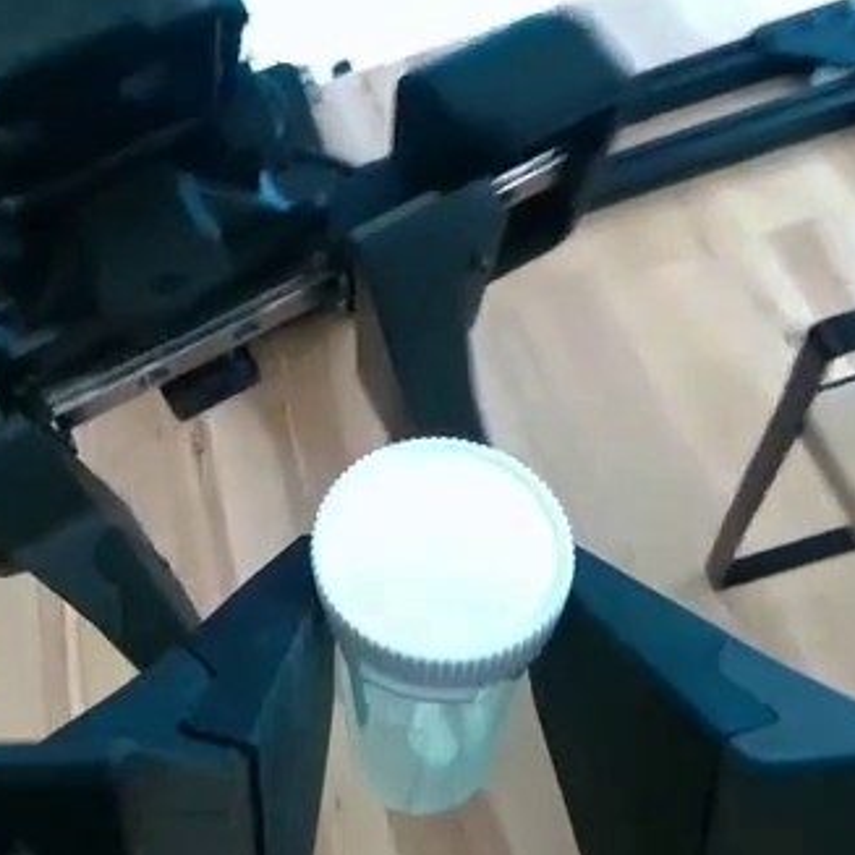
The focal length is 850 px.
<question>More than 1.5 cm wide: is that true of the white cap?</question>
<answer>Yes</answer>
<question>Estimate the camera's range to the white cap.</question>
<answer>8.6 cm</answer>
